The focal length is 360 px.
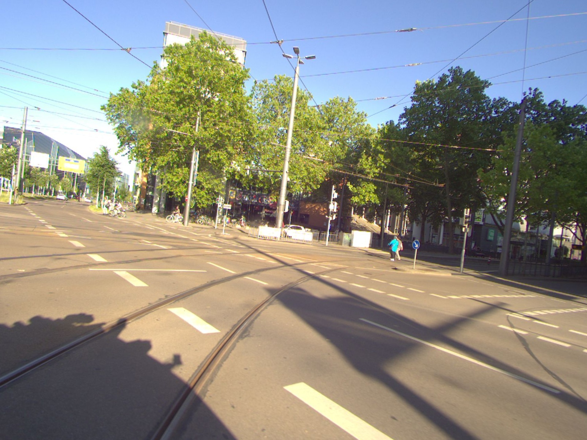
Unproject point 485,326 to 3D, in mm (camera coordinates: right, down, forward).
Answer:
(3903, 2080, 7219)

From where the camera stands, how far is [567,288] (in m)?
20.0

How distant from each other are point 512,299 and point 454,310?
206 inches

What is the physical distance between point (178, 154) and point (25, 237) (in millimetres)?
30657

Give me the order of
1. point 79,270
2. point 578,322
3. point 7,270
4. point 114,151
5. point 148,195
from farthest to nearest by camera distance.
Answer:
point 148,195, point 114,151, point 578,322, point 79,270, point 7,270

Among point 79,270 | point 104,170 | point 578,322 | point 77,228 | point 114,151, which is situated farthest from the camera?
point 104,170

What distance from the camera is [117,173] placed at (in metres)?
44.8

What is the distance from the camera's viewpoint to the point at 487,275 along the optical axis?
20375mm

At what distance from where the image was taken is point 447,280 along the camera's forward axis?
50.0 ft

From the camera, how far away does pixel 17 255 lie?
842cm

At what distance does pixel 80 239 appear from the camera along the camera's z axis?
13.4m

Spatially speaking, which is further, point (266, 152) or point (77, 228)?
point (266, 152)

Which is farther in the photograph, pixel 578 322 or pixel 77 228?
pixel 77 228

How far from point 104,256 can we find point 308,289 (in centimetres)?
571

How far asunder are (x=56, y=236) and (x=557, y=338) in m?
15.4

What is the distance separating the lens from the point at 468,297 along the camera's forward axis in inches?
436

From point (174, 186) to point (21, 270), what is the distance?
115ft

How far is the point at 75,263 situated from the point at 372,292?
23.7 feet

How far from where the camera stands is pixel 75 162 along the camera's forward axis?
206 feet

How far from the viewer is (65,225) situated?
18821mm

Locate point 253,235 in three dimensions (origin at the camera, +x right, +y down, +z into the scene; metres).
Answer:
(-2.96, 1.13, 27.02)

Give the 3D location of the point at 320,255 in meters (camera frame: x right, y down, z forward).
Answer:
(1.44, 1.87, 19.63)

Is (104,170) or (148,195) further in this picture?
(148,195)
